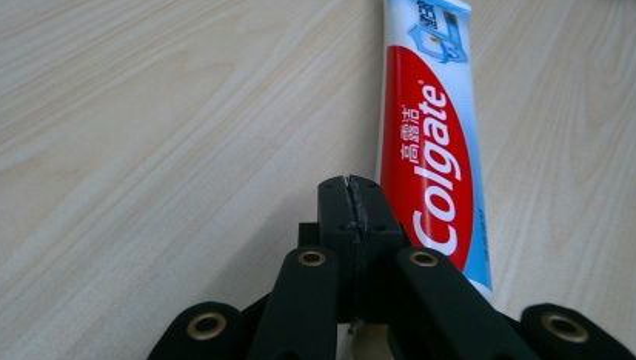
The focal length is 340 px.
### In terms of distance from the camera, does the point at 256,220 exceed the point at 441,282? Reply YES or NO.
YES

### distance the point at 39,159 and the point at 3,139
around 17 millimeters

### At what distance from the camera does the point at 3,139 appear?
around 129 millimeters

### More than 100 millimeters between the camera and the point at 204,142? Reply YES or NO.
YES

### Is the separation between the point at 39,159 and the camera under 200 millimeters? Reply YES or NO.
YES

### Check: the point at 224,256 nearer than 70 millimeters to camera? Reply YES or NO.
NO

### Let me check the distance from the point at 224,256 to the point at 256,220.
around 18 millimeters

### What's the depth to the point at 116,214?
around 122 millimeters

